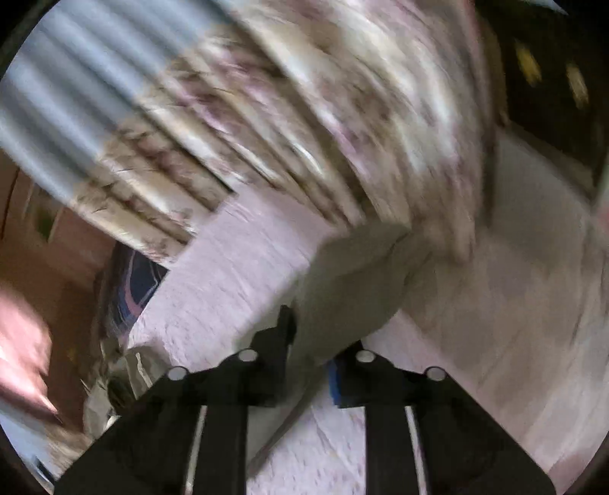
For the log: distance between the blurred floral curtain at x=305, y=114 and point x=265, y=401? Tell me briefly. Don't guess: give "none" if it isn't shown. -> Approximately 396 millimeters.
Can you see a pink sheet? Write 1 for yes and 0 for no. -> 1
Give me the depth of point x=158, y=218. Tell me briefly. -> I'd say 351 millimeters.
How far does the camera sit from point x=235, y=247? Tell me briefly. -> 279 millimeters.
